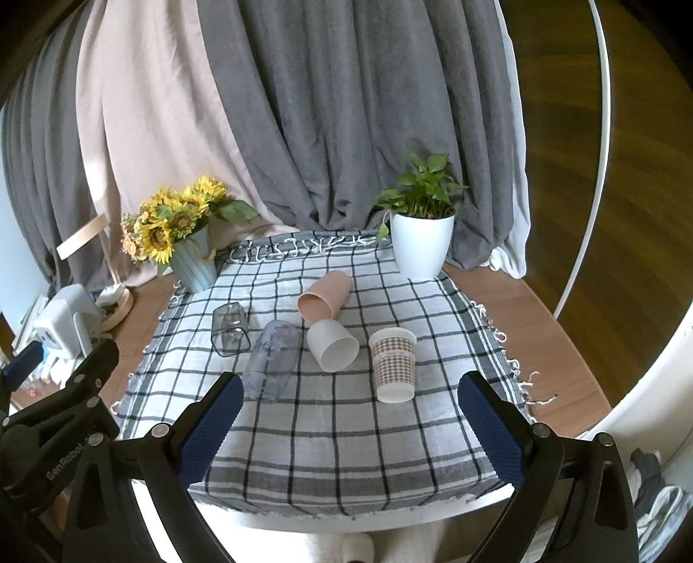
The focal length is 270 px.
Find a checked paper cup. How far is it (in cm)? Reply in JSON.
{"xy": [393, 368], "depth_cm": 34.5}
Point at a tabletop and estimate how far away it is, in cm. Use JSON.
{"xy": [542, 312], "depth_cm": 47.9}
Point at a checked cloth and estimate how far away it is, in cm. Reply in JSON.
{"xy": [347, 455], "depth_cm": 30.2}
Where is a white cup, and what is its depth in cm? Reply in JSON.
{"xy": [332, 347], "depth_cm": 38.2}
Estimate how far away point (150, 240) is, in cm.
43.5
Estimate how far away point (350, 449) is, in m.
0.31
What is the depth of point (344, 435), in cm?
32.5
